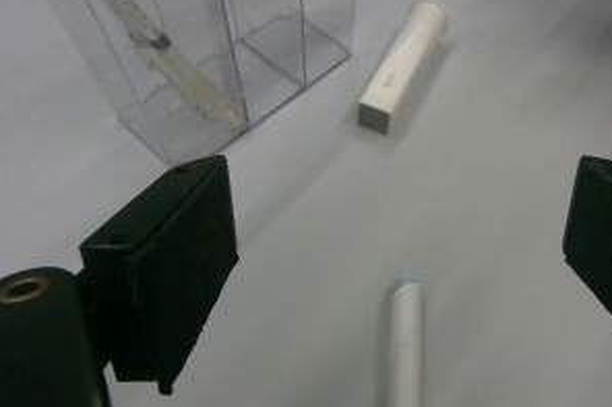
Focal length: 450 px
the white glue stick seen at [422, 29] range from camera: 10.0 inches
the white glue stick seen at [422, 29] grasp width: 0.8 inches
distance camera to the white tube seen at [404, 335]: 7.0 inches
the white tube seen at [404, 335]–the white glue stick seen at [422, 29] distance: 6.7 inches
